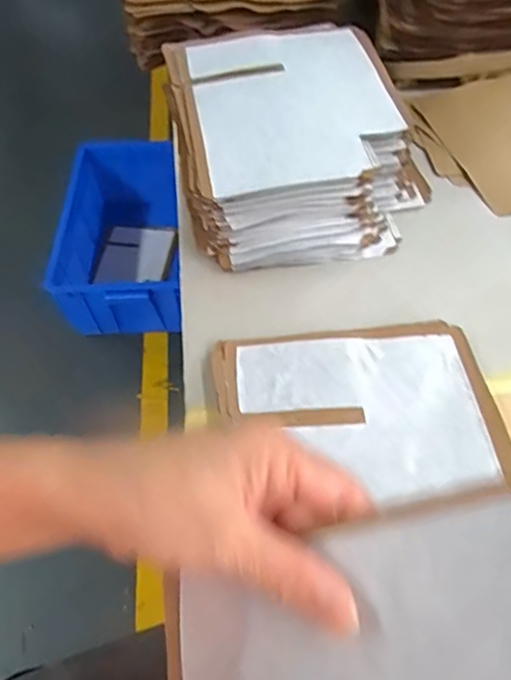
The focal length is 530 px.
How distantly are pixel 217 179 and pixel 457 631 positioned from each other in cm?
34.9

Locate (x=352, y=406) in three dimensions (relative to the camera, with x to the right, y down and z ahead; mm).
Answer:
(73, 50, 398)

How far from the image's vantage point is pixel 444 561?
0.670ft

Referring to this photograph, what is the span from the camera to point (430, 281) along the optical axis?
0.485 meters

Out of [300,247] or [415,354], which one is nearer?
[415,354]

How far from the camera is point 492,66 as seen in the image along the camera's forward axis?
0.621 metres

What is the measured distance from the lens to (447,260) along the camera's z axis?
0.498m

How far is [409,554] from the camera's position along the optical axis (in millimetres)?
211

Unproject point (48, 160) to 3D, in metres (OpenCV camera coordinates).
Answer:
(-0.779, -0.676, 2.001)

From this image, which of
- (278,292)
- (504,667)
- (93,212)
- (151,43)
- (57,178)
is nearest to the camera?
(504,667)

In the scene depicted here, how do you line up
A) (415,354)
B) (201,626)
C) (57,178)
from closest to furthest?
(201,626), (415,354), (57,178)

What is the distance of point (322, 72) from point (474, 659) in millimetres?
492

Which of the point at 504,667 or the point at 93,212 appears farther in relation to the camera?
the point at 93,212

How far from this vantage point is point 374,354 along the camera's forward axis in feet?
1.389

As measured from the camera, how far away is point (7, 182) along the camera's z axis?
1960 mm

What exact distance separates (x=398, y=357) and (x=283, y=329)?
0.098 m

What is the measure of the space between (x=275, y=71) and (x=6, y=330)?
7.022 ft

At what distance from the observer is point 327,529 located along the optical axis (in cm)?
22.9

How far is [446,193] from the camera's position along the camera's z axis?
0.540m

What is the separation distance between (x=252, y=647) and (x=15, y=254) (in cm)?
224.7

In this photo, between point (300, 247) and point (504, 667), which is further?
point (300, 247)

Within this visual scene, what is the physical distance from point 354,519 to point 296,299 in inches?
10.60

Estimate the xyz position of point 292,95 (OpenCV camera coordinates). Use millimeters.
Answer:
(34, -225, 490)
